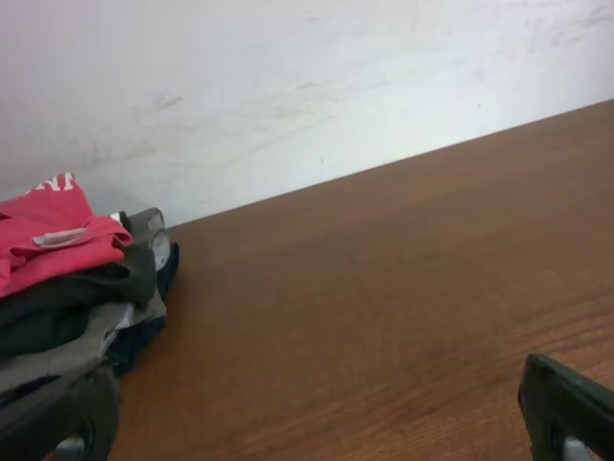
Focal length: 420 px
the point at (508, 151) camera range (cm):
58.3
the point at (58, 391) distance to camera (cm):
7.7
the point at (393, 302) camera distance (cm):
36.7
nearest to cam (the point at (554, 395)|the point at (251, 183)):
point at (554, 395)
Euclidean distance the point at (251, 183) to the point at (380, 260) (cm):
26.5
